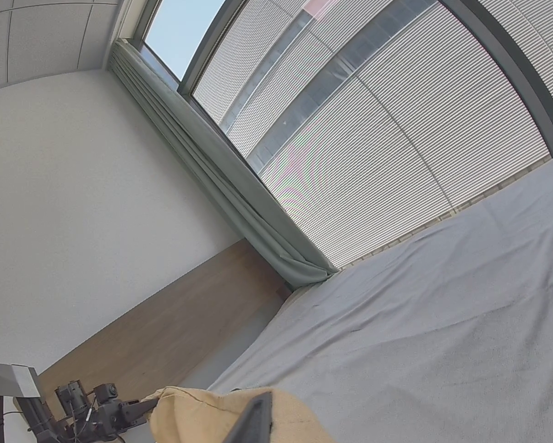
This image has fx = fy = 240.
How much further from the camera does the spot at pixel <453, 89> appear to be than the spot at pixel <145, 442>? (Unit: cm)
25.2 cm

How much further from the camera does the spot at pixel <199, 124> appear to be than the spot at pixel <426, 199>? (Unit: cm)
39.6 cm

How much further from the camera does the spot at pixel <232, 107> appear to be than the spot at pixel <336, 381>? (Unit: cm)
106.9 cm

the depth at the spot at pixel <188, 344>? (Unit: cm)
95.5 cm

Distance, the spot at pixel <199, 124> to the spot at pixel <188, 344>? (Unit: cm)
125.9 cm

